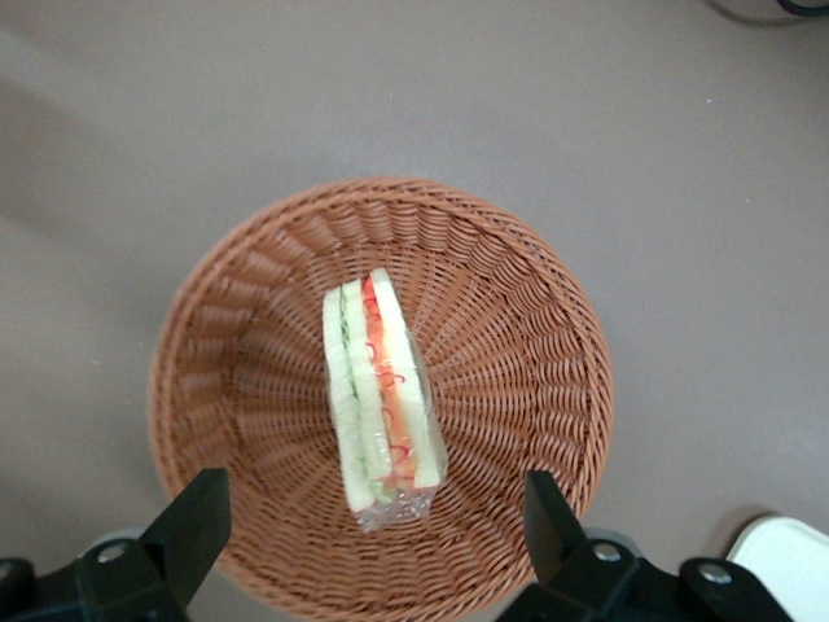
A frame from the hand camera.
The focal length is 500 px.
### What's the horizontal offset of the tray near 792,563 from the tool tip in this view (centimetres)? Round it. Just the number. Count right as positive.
+31

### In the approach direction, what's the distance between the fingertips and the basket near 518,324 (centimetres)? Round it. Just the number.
20

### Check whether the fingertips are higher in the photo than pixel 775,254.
nope

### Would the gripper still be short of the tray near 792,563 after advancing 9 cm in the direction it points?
yep

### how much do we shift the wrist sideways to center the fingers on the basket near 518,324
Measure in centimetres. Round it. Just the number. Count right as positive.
+9

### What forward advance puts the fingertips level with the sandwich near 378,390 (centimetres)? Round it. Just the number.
11

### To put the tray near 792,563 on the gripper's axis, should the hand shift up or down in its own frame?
down

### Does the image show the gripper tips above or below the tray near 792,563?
above

